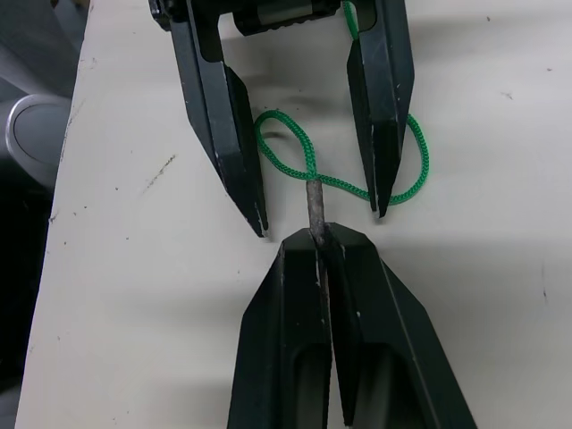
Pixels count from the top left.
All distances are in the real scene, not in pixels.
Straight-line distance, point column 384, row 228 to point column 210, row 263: 59 millimeters.
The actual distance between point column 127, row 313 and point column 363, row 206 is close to 88 millimeters.
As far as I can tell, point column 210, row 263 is 119 millimeters from the camera.
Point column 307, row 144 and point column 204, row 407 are 91 millimeters apart.
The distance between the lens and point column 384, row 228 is 115 millimeters.
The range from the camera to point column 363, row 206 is 118 millimeters.
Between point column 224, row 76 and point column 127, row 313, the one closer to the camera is point column 224, row 76.
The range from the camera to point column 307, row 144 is 121 millimeters.
